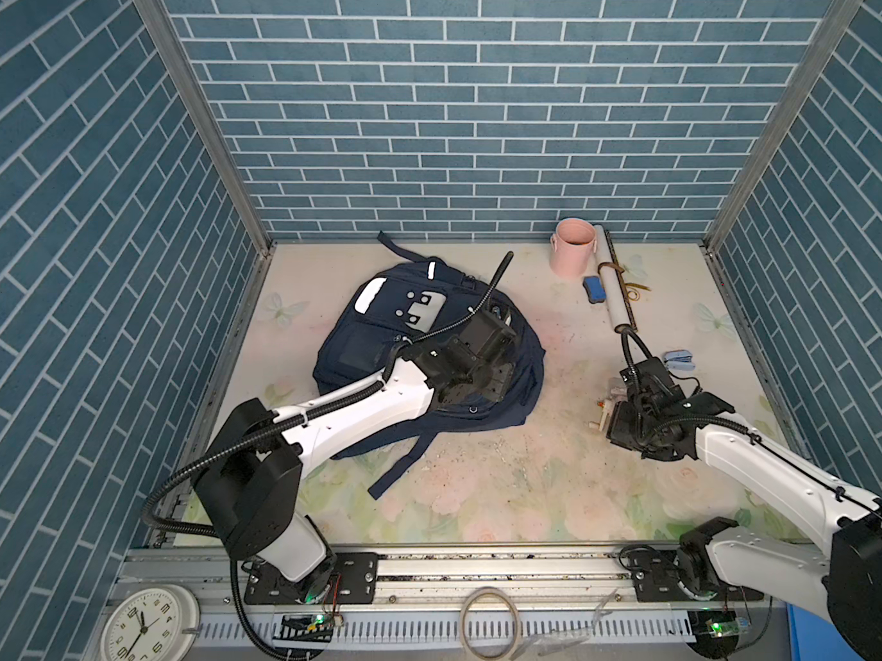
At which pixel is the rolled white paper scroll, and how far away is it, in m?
(621, 321), 1.037 m
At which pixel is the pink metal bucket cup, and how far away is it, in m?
(573, 243), 1.091 m
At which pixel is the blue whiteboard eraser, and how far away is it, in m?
(596, 292), 1.122 m
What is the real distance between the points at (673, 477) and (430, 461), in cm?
44.7
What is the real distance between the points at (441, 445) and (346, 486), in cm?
18.3
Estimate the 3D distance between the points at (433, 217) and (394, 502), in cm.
67.8
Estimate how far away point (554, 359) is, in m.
1.021
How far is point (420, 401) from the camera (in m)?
0.564
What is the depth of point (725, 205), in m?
1.187
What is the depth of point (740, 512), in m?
0.824
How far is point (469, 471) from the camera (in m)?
0.866
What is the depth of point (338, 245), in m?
1.263
